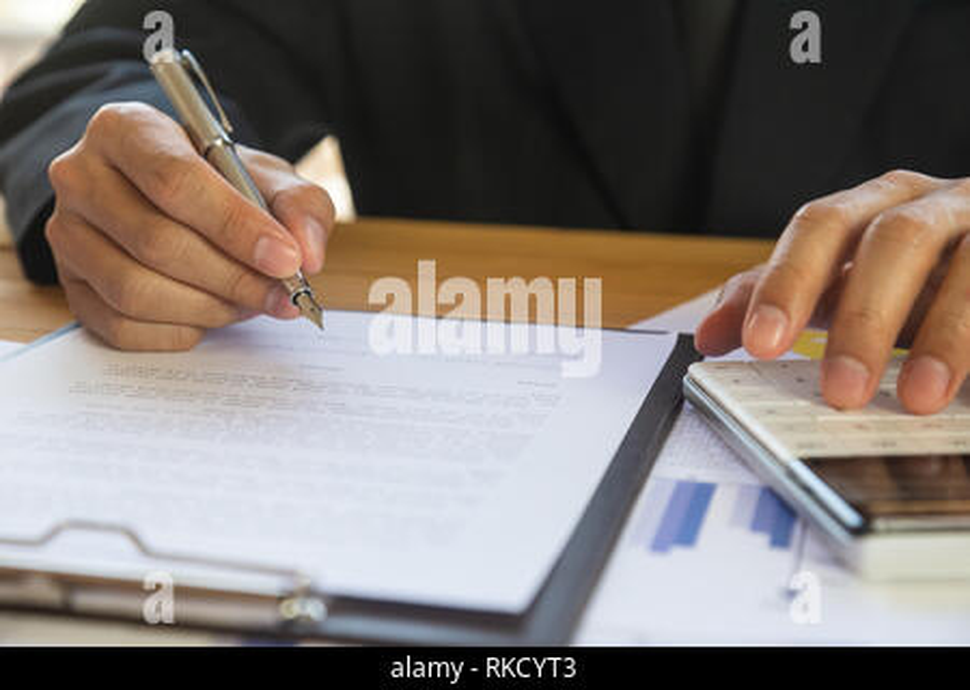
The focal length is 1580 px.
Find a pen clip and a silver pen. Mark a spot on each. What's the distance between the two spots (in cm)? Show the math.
Pen clip: pixel (205, 85), depth ≈ 59.2 cm
Silver pen: pixel (218, 147), depth ≈ 57.1 cm
Offset across the image ≈ 2.7 cm
Depth offset = 59.2 - 57.1 = 2.1 cm
Total distance = √(offset across the image² + depth offset²) = √(2.7² + 2.1²) = 3.4 cm
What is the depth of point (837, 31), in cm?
80.3
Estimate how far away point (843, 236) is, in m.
0.512
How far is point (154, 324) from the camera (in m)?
0.563
